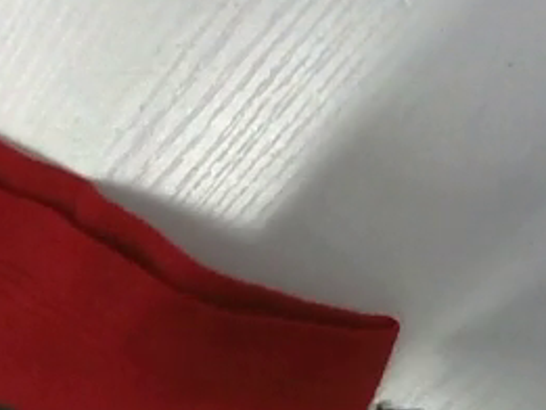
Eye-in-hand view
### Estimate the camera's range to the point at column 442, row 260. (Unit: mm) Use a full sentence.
The camera sees the point at column 442, row 260 at a depth of 163 millimeters.

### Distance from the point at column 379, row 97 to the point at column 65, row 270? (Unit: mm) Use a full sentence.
The real-world distance between the point at column 65, row 270 and the point at column 379, row 97 is approximately 77 millimeters.

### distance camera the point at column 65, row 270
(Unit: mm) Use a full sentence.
The camera sees the point at column 65, row 270 at a depth of 179 millimeters.

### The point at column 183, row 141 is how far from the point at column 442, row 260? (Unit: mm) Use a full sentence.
A straight line from the point at column 442, row 260 to the point at column 183, row 141 would be 57 millimeters long.

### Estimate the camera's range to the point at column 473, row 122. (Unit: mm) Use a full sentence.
Measured from the camera, the point at column 473, row 122 is 157 millimeters away.

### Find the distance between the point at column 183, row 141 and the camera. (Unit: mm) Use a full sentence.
Measured from the camera, the point at column 183, row 141 is 171 millimeters away.

